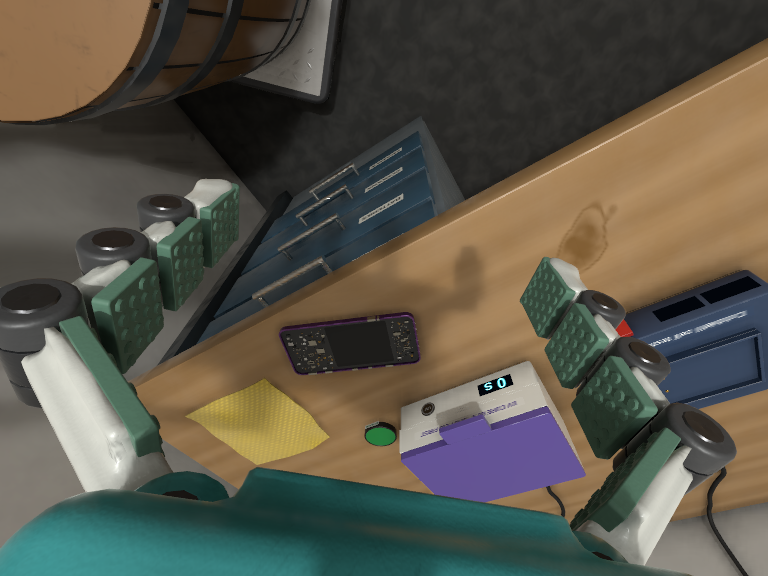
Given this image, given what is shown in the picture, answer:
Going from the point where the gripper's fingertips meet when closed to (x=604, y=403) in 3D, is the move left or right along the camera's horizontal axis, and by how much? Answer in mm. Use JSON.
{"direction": "right", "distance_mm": 57}

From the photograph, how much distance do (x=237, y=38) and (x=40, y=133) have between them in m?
0.44

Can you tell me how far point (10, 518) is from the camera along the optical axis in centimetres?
41.8

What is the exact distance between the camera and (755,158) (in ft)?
1.00

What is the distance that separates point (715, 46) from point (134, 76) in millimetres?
1225

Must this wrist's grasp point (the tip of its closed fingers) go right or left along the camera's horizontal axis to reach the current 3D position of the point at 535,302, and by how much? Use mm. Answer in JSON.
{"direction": "right", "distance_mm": 55}

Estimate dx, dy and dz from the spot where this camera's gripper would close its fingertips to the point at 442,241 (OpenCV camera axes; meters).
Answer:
(0.052, -0.027, 0.206)

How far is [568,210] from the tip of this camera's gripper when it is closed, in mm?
249

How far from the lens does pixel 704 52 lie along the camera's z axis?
0.92 metres

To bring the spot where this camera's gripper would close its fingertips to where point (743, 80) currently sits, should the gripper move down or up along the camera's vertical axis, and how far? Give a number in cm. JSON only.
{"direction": "up", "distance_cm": 13.3}

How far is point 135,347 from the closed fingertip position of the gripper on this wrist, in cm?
9.0

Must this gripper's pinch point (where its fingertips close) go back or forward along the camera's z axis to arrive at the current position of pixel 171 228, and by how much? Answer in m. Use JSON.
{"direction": "back", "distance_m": 0.046}

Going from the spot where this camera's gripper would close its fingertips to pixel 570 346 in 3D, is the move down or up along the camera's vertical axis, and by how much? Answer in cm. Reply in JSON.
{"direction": "down", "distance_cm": 3.5}

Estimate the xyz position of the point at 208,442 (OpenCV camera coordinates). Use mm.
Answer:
(-252, 222, 548)

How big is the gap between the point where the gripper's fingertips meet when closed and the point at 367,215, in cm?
46.0

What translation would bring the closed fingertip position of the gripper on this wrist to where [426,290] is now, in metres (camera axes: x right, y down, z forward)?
(0.040, 0.019, 0.238)

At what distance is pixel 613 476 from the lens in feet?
0.28

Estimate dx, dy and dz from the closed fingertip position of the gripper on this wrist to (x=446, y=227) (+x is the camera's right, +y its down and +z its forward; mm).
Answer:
(54, -39, 198)

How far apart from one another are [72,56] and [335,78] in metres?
0.75

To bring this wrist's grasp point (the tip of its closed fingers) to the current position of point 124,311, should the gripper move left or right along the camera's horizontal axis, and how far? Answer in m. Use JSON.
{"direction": "left", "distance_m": 0.059}
